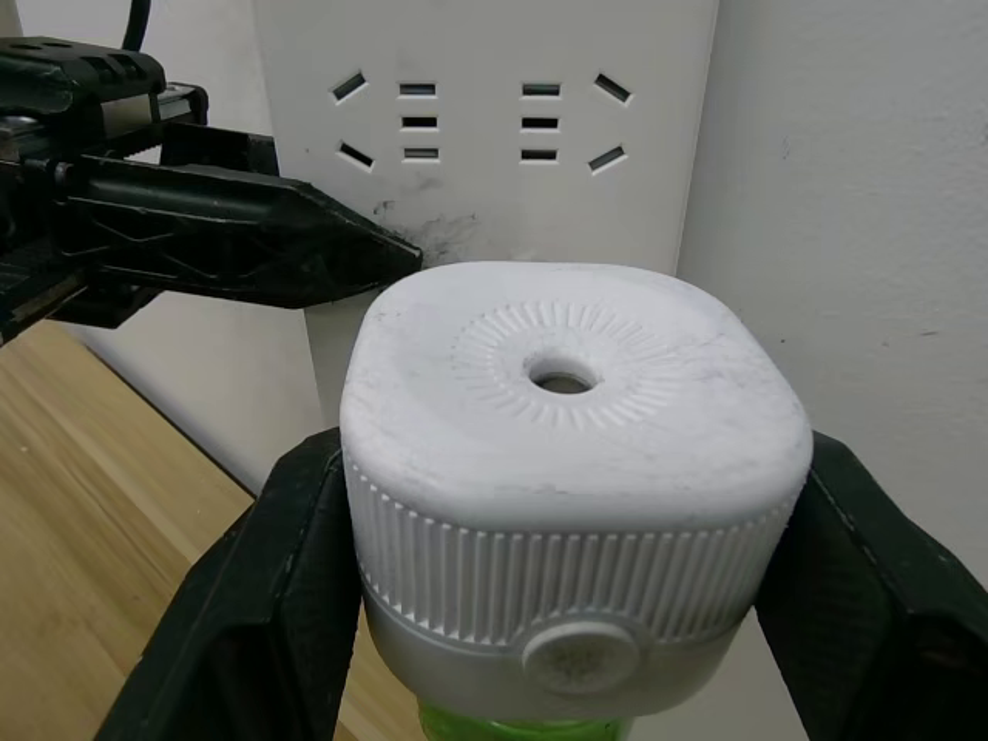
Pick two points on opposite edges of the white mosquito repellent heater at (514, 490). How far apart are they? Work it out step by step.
Physical size ≈ 5.0 cm
Edge pixels: (349, 490), (798, 490)
Size in the image = 798 − 349 = 449 px
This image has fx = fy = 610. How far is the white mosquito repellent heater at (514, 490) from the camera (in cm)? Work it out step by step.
Depth = focal length × physical size ÷ size in the image = 610 × 5.0 ÷ 449 = 6.8 cm
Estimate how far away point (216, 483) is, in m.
0.406
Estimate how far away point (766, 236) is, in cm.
15.5
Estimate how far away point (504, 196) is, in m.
0.132
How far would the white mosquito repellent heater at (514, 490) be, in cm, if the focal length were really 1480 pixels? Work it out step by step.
Depth = focal length × physical size ÷ size in the image = 1480 × 5.0 ÷ 449 = 16.5 cm
